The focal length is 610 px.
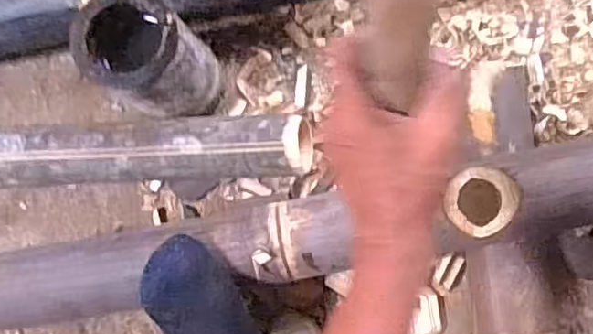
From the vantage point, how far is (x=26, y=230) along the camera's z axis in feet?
2.41

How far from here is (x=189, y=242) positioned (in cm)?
56.9

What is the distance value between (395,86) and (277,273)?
271 mm

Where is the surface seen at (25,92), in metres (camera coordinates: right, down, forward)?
(-0.302, -0.081, 0.755)

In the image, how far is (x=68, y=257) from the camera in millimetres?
603

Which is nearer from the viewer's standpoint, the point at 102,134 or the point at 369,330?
the point at 369,330

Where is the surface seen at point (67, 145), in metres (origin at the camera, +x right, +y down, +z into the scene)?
(-0.227, -0.019, 0.663)

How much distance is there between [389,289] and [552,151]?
24.9 cm

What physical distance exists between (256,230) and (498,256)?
0.23 m

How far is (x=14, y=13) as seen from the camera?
684 mm

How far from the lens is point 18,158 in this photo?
670 mm

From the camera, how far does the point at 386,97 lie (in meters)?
0.36

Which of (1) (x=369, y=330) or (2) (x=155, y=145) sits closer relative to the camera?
(1) (x=369, y=330)

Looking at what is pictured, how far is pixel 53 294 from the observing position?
0.63m

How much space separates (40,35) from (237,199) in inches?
10.45

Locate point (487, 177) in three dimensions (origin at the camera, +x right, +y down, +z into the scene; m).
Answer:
(0.174, 0.009, 0.532)

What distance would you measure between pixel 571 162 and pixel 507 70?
12.7 cm

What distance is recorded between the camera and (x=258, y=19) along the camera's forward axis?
0.70 meters

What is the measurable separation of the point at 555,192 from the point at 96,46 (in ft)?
1.43

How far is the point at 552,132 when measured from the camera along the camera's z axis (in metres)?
0.60

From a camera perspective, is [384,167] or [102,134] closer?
[384,167]
